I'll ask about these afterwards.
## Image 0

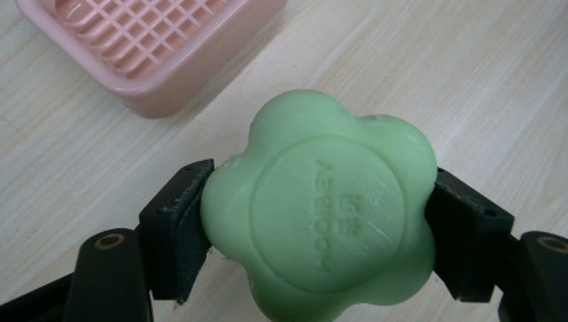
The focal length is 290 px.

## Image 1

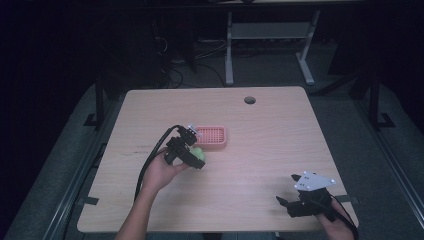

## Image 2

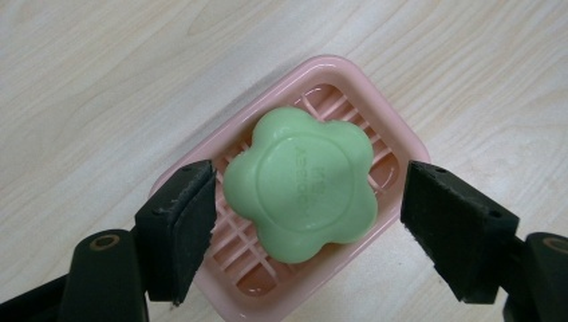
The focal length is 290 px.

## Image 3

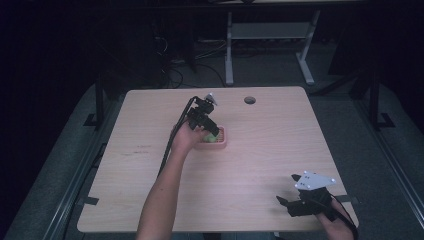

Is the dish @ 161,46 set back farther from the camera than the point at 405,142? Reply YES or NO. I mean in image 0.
YES

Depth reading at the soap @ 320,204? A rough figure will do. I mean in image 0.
~7 centimetres

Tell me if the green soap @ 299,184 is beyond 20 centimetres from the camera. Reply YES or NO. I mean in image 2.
NO

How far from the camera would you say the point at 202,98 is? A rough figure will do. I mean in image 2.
~17 centimetres

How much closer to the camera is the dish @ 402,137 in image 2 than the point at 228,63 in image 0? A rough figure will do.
3 centimetres

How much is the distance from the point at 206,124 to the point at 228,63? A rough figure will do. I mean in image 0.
~4 centimetres

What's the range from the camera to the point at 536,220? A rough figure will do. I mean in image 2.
~17 centimetres

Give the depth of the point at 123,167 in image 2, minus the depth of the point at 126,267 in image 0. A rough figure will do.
11 centimetres

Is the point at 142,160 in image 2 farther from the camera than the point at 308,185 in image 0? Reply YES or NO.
YES

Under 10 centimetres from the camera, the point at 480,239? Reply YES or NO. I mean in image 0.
YES

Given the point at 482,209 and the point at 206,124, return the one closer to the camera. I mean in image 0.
the point at 482,209

